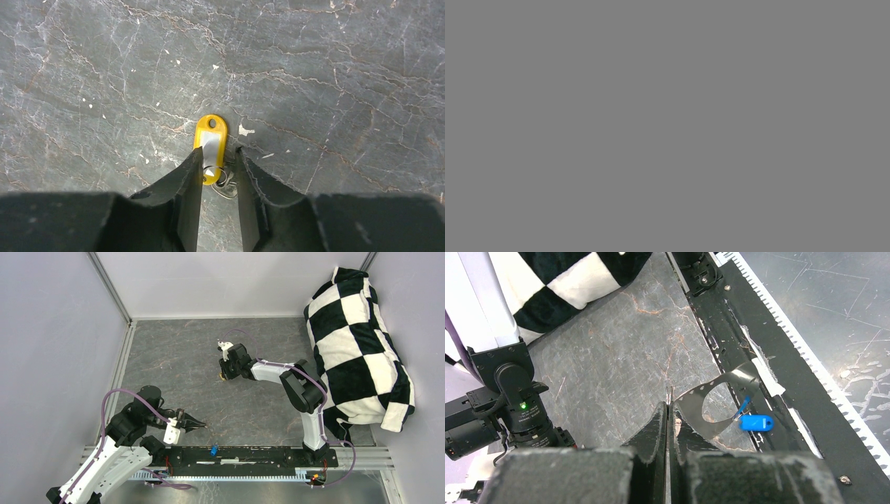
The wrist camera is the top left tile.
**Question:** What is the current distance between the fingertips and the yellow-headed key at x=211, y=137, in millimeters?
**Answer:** 11 mm

